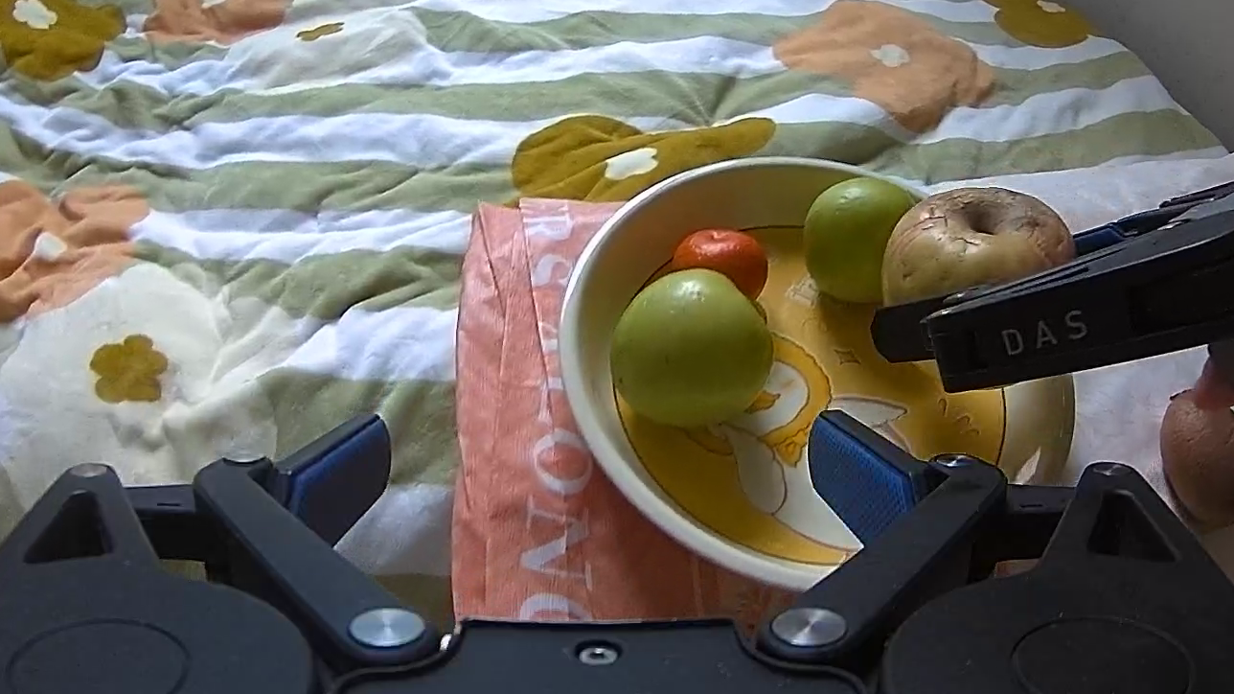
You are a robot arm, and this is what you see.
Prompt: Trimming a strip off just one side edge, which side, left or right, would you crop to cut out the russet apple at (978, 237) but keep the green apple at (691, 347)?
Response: right

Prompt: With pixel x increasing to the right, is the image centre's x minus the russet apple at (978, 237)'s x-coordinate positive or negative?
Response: negative

